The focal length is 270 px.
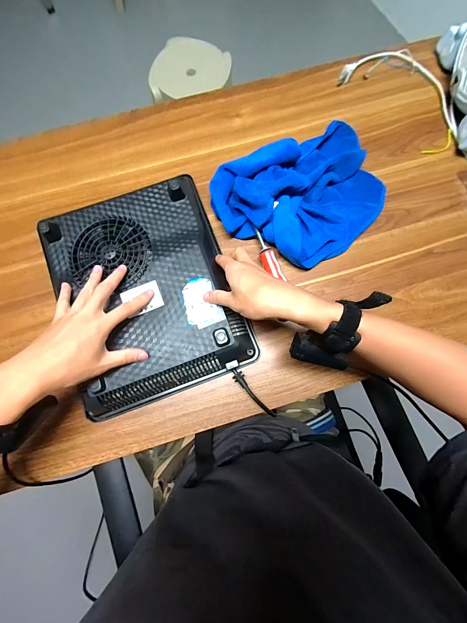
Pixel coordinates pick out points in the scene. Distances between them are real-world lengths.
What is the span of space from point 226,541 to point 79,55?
250.1 cm

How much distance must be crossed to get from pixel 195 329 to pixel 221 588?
267 mm

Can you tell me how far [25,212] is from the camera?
0.47 metres

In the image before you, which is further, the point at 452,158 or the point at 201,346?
the point at 452,158

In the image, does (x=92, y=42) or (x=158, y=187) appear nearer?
(x=158, y=187)

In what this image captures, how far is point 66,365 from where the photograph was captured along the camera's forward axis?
0.991 feet

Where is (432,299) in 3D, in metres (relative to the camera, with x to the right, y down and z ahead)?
(0.331, -0.021, 0.447)

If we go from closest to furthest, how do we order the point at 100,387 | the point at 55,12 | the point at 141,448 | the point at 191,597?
the point at 191,597, the point at 100,387, the point at 141,448, the point at 55,12

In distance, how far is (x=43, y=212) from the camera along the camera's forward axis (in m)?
0.47

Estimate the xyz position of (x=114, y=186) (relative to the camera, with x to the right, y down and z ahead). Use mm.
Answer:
(-213, -224, 482)

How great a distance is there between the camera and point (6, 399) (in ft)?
0.88

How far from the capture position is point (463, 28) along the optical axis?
0.50m

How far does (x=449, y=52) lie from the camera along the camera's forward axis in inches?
20.77

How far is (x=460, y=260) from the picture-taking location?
1.519 ft

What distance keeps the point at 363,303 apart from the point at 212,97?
505 mm

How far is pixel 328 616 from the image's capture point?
0.21m

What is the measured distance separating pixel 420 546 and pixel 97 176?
0.65m

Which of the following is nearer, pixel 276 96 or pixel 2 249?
pixel 2 249

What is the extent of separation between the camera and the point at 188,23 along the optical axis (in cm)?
174.1

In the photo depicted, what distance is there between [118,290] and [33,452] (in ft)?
0.91

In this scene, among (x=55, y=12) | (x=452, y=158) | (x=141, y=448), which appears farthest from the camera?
(x=55, y=12)

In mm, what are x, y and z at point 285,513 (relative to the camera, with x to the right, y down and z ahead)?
(58, 228, 305)

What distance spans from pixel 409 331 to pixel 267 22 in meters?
2.46
